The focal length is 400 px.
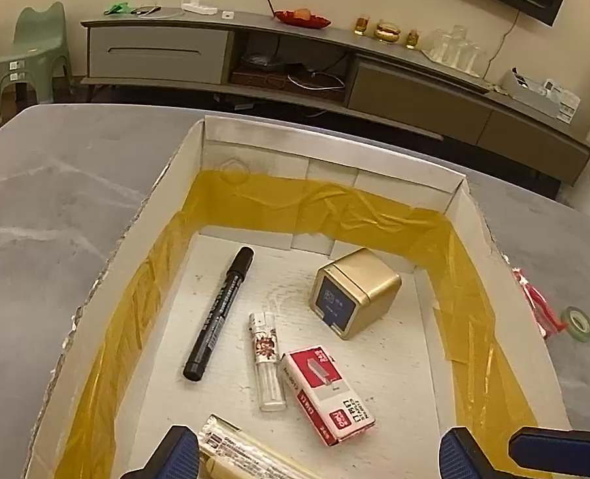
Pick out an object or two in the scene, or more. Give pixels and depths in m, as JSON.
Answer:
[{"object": "red printed label", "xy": [268, 360], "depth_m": 0.272}, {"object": "black cylindrical marker", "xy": [219, 322], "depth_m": 0.289}, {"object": "container", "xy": [457, 190], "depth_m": 0.321}]

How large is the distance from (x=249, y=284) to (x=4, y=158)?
0.417 meters

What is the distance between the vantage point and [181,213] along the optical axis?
11.43 inches

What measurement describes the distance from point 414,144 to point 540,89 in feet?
2.421

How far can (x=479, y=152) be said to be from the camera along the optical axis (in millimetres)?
1729

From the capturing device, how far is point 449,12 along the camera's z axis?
1.532 m

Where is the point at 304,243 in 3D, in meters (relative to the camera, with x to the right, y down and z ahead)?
(0.009, 0.004, 0.377)

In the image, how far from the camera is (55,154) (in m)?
0.464

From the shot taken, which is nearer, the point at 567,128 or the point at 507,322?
the point at 507,322

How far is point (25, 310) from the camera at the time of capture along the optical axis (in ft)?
0.907

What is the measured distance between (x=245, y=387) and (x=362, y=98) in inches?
56.81

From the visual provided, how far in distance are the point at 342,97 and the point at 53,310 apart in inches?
58.40

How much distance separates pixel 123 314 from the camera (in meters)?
0.187

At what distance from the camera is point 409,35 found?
5.317 ft

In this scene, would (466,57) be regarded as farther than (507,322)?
Yes

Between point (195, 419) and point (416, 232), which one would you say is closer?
point (195, 419)

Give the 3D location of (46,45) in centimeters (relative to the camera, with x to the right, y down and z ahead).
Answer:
(-113.5, -97.1, 145.2)

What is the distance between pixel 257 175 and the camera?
1.093 ft
